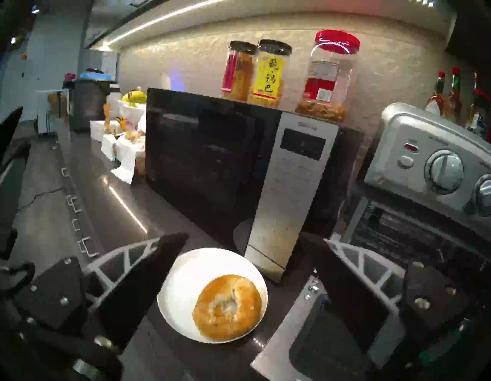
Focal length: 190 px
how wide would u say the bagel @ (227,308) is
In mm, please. The width across the bagel @ (227,308) works out to 105 millimeters.
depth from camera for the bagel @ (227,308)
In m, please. The bagel @ (227,308) has a depth from the camera of 0.253 meters.
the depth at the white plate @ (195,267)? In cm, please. In this image, the depth of the white plate @ (195,267) is roughly 34.5 centimeters.
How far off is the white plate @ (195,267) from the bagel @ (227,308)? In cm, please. The 3D distance between the bagel @ (227,308) and the white plate @ (195,267) comes to 11.7 centimeters.
